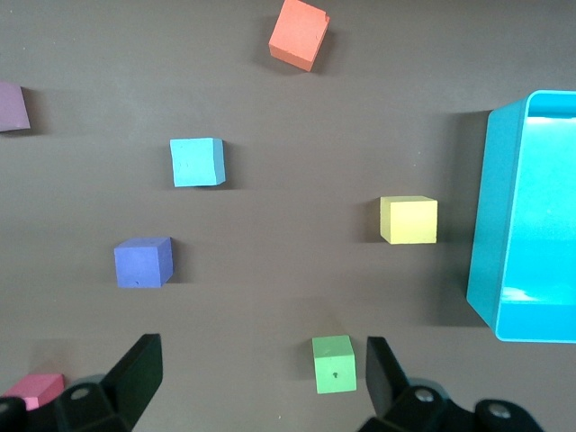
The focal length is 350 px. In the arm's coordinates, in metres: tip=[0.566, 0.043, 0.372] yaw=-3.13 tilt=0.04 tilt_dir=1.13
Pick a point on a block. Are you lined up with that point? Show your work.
Block: pixel (301, 27)
Where the gripper would land: (284, 220)
Gap right in the image ≈ 0.025 m
Gap up in the image ≈ 0.254 m
Image right, in the arm's axes = (cos(yaw), sin(yaw)) = (cos(-3.13), sin(-3.13)) = (-1.000, -0.012)
Image up, in the arm's axes = (-sin(yaw), cos(yaw)) = (0.012, -1.000)
Move = gap right × image right + gap up × image up = 0.025 × (-1.000, -0.012) + 0.254 × (0.012, -1.000) = (-0.022, -0.254) m
New position = tip + move = (0.566, 0.043) + (-0.022, -0.254) = (0.544, -0.211) m
Length of the move = √((-0.022)² + (-0.254)²) = 0.255 m
Lined up (within 0.02 m)? 0.255 ≥ 0.02, so no
